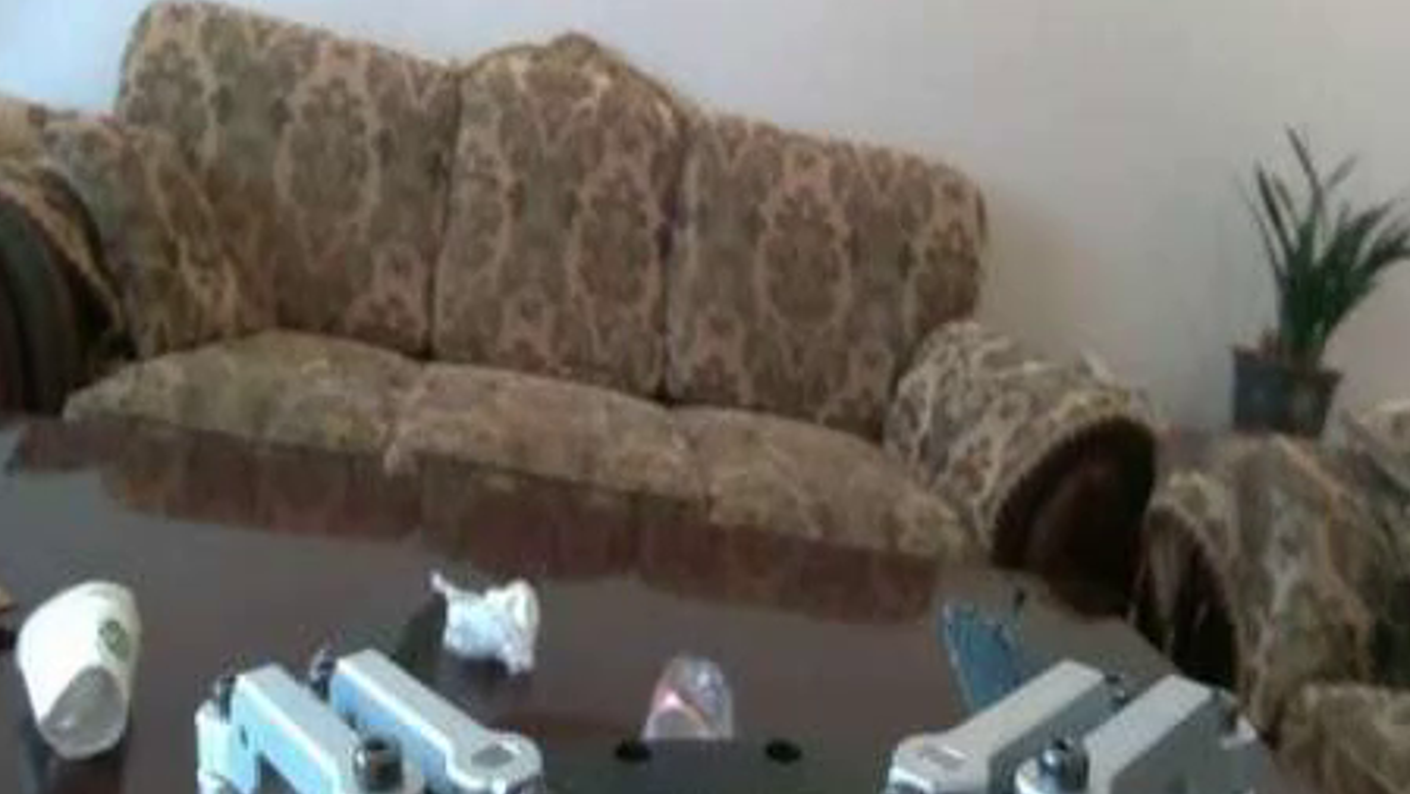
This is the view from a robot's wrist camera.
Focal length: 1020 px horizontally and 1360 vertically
Measured across, the cup comes to 3.3 inches.
Along the camera's viewing axis, the cup is 28.6 inches out.
